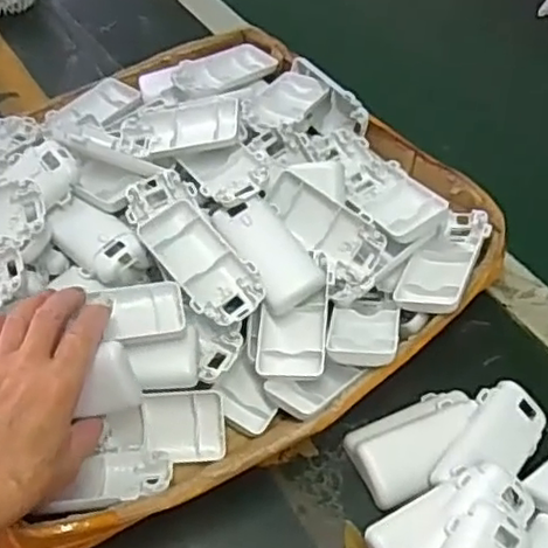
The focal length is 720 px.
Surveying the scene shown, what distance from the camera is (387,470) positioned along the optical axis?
1.483 feet

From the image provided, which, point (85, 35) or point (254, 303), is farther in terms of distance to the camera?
point (85, 35)

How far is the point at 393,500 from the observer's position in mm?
445

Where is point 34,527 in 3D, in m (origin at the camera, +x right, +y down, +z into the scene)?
(-0.130, 0.138, 0.382)

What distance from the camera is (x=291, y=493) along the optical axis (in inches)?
18.20

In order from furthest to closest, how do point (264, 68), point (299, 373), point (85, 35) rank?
1. point (85, 35)
2. point (264, 68)
3. point (299, 373)

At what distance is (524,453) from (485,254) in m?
0.14

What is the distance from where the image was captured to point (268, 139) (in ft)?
1.87

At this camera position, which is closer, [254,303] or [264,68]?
[254,303]

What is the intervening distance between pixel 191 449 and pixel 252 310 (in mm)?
101

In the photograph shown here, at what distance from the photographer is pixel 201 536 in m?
0.44

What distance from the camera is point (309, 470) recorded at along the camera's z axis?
1.550 feet

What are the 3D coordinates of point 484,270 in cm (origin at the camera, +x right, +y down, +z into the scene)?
(14.7, -0.2, 51.8)

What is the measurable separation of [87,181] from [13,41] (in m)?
0.34

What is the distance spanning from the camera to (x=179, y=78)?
2.052 feet

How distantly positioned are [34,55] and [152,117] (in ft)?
0.93

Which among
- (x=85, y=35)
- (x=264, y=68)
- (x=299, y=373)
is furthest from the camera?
(x=85, y=35)

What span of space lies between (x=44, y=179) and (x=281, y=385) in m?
0.22

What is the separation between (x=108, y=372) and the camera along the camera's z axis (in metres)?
0.43

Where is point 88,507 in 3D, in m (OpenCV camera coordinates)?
(-0.106, 0.133, 0.402)

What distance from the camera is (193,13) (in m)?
0.82

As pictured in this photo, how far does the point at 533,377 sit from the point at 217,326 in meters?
0.23
